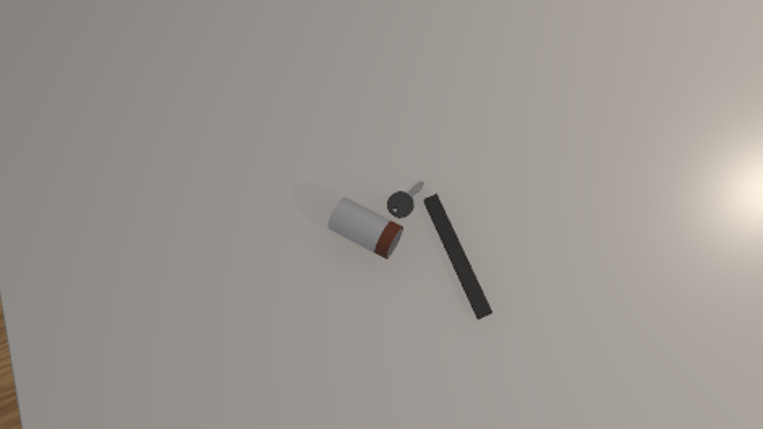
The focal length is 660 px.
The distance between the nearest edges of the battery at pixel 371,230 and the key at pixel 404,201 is 13 mm.
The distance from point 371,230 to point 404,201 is 56 mm.
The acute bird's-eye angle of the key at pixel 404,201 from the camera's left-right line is 45 deg.
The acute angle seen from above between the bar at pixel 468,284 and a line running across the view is 68 deg.
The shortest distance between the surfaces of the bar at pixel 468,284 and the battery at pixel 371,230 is 30 mm.
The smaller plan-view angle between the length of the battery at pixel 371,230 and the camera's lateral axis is 29 deg.
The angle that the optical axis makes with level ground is 71 deg.
